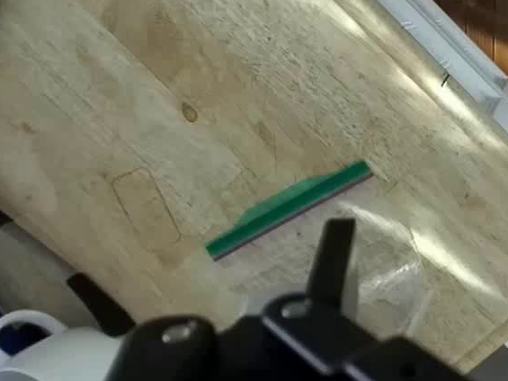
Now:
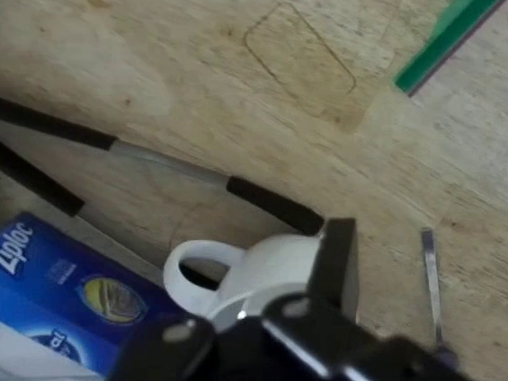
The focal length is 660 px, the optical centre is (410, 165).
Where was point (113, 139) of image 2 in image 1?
[9, 221]
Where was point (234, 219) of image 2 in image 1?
[74, 302]
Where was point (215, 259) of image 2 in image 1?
[43, 327]
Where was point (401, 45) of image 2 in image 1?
[216, 222]
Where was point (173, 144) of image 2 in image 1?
[50, 235]
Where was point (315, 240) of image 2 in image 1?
[112, 341]
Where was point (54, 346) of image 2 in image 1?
out of view
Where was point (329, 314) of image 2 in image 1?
on the gripper
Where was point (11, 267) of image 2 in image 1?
out of view
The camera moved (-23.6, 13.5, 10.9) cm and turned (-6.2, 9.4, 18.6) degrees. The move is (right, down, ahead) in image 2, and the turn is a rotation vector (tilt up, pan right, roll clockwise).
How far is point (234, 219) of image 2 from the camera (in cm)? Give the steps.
Match in image 1: (74, 302)
Lens distortion: small
With the camera's turn undone = (74, 302) rotated by (6.2, -9.4, -18.6) degrees = (-6, 364)
Parallax in x = -6 - 234 = -240 px
Pixels from centre = -6 - 410 = -416 px
Depth = (focal length * move right - pixels from centre * move ahead) / parallax = (660 * (-23.6) - (-416) * 10.9) / (-240) = (-15576 - (-4534.4)) / (-240) = -11041.6 / (-240) = 46.0 cm
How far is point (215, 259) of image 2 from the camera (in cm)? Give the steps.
Match in image 1: (43, 327)
Lens distortion: small
With the camera's turn undone = (43, 327) rotated by (6.2, -9.4, -18.6) degrees = (-29, 400)
Parallax in x = -29 - 215 = -244 px
Pixels from centre = -29 - 410 = -439 px
Depth = (focal length * move right - pixels from centre * move ahead) / parallax = (660 * (-23.6) - (-439) * 10.9) / (-244) = (-15576 - (-4785.1)) / (-244) = -10790.9 / (-244) = 44.2 cm
